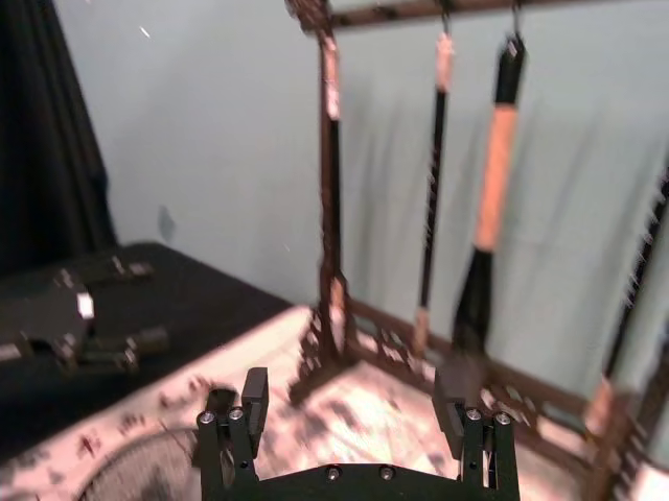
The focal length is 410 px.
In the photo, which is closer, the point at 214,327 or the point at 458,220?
the point at 458,220

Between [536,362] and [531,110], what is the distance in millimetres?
228

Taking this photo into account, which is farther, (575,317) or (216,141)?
(216,141)

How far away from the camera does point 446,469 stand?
1.138 feet

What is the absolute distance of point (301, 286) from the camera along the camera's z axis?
0.598 meters

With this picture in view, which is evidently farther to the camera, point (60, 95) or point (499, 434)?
point (60, 95)

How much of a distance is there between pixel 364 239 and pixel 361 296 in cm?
7.9

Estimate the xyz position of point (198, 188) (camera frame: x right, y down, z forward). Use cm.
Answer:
(-23.1, -10.7, 68.9)

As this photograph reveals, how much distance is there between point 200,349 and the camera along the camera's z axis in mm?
504

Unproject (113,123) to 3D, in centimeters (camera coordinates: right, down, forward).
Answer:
(-43.9, -25.4, 80.4)

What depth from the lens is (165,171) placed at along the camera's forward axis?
73.7 cm

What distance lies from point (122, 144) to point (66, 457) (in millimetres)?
620

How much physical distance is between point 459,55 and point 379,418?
350mm

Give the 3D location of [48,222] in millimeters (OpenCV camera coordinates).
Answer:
(-570, -58, 807)

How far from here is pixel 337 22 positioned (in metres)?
0.314

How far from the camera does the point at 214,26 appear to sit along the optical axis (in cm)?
55.0

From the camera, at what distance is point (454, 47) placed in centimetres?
37.1

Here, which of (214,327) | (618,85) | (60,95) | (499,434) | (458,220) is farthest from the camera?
(60,95)

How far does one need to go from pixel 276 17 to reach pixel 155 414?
463 millimetres

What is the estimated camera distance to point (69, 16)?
2.561 ft

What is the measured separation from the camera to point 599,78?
29.9 cm

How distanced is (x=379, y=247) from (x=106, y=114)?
26.06 inches

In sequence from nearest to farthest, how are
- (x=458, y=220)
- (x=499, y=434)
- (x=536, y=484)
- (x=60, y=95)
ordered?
(x=499, y=434)
(x=536, y=484)
(x=458, y=220)
(x=60, y=95)
